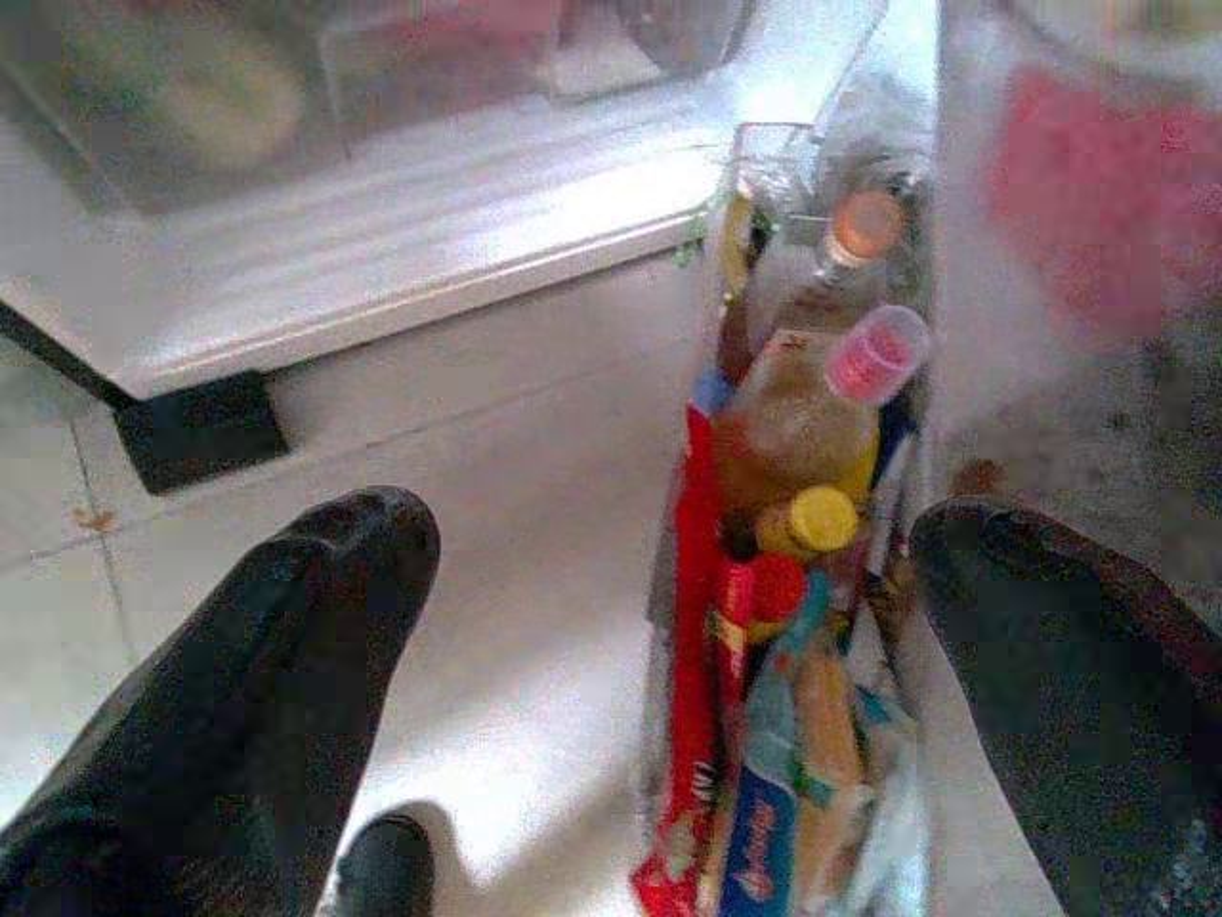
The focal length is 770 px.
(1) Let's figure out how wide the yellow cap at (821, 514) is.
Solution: 3.0 centimeters.
